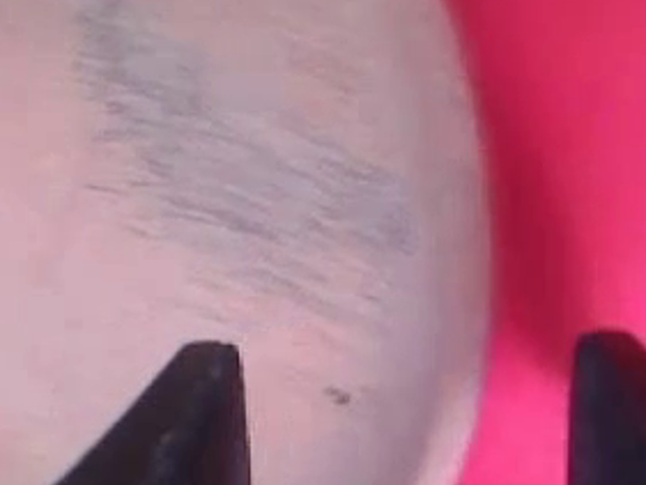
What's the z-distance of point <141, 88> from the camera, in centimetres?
The camera is 16.2 centimetres from point <141, 88>.

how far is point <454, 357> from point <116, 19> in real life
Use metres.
Close to 0.068 metres.

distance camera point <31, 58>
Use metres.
I'd say 0.175 metres.

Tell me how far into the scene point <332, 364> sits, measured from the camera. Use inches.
About 6.0 inches.

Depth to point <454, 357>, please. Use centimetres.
Estimated at 14.1 centimetres.

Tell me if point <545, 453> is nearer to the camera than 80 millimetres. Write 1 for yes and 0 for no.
0

